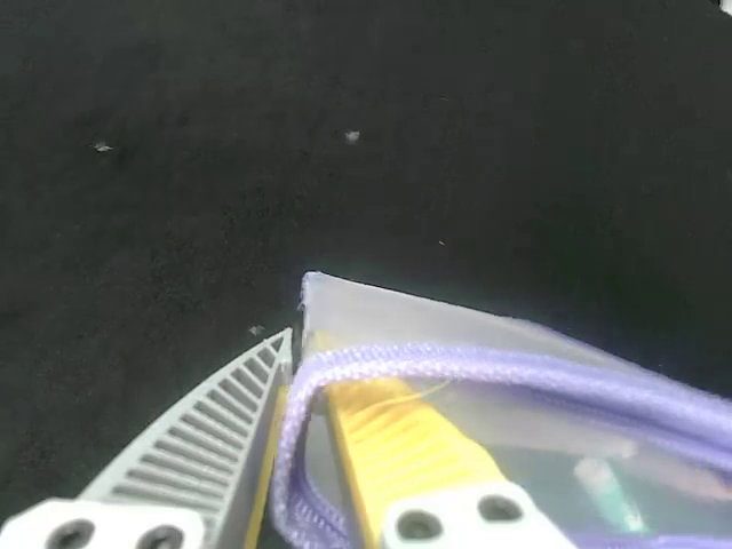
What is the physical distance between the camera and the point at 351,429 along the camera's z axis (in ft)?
0.32

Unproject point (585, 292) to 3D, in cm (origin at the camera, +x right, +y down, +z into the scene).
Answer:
(13.6, 1.5, 30.7)

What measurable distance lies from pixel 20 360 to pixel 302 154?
18.3 centimetres

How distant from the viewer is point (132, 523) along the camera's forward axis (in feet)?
0.23

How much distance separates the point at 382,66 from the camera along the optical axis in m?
0.30

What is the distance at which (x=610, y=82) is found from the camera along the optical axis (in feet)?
1.04

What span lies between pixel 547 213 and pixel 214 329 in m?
0.20

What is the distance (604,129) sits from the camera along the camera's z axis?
12.38 inches

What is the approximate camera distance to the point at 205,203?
0.28m

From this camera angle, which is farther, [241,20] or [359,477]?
[241,20]

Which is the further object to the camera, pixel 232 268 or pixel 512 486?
pixel 232 268

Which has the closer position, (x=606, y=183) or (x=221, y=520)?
(x=221, y=520)

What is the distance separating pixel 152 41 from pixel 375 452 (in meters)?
0.28

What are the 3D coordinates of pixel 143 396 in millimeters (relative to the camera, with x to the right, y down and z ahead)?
(-110, 68, 274)

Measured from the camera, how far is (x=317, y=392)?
4.31 inches

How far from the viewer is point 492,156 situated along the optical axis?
1.002 feet

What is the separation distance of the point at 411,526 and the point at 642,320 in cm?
28.7

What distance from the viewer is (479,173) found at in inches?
11.96

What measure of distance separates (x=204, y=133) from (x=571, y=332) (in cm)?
23.8

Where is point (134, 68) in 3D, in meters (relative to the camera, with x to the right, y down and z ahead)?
(-0.120, -0.109, 0.287)
